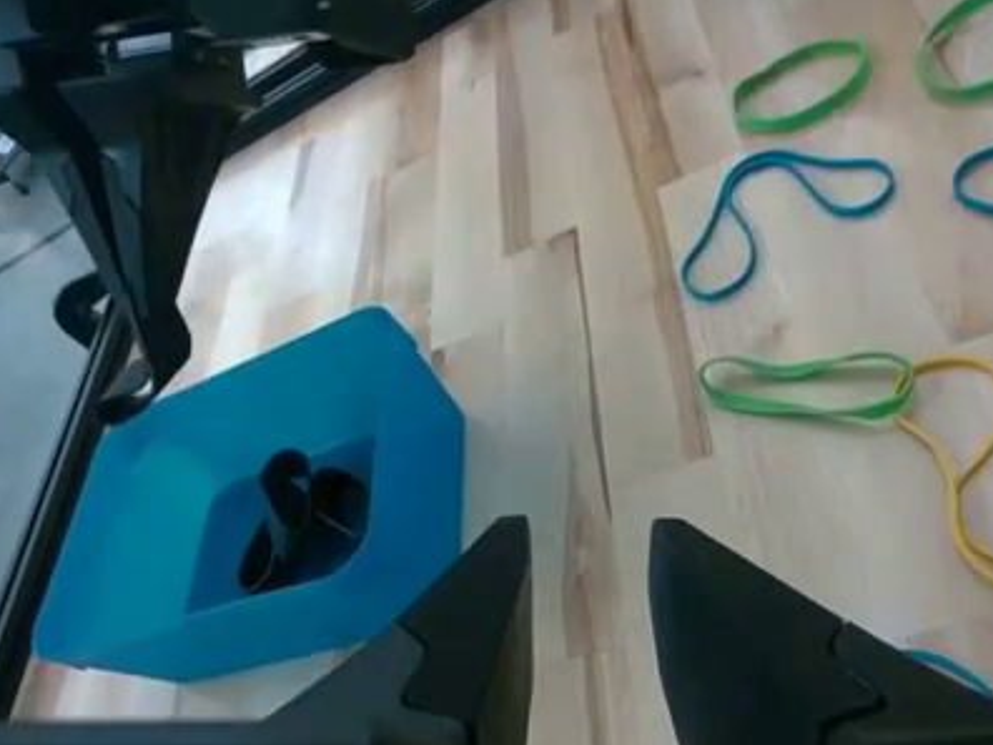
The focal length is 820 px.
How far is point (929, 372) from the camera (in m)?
0.28
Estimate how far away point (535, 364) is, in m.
0.37
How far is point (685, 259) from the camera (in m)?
0.36
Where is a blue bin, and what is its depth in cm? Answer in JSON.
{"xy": [324, 380], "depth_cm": 37.6}
